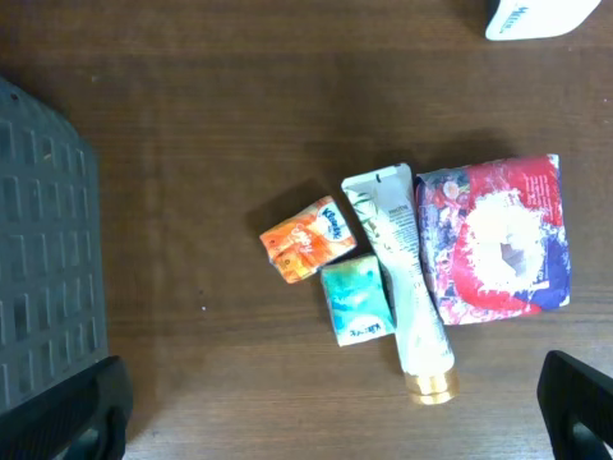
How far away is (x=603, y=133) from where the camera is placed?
1.260 ft

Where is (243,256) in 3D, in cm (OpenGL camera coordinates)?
(-5.9, -2.5, -40.2)

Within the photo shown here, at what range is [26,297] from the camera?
0.281 meters

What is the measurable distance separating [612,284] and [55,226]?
19.68 inches

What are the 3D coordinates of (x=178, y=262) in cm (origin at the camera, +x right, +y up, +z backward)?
(-12.1, -3.1, -40.5)

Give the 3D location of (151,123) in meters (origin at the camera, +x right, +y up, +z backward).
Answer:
(-0.146, 0.101, -0.403)

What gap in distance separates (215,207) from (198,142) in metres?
0.064

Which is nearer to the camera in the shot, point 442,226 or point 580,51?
point 442,226

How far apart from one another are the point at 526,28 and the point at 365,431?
1.349ft

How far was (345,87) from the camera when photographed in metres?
0.395

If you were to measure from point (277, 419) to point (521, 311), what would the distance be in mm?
249

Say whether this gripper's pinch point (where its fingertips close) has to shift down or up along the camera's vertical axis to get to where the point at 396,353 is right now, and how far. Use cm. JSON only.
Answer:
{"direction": "down", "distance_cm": 8.6}

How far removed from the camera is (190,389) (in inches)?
16.00

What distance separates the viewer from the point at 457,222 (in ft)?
1.106

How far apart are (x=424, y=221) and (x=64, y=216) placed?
0.291 meters

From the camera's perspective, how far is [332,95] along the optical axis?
0.395 meters

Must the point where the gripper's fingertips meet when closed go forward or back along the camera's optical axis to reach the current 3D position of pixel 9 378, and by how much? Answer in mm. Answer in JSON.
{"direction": "forward", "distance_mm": 162}

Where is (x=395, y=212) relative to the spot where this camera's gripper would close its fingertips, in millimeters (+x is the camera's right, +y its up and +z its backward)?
(69, 49, -253)

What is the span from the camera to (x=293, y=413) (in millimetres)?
403

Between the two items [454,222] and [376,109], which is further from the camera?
[376,109]

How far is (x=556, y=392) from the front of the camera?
8.4 cm

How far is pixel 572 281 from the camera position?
1.274 ft

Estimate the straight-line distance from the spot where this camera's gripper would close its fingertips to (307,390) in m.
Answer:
0.330

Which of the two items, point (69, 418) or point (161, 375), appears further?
point (161, 375)

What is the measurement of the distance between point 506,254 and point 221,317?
0.867 ft

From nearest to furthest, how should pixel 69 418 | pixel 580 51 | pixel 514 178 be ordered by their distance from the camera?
pixel 69 418 < pixel 514 178 < pixel 580 51

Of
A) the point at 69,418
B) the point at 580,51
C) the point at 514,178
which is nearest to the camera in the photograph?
the point at 69,418
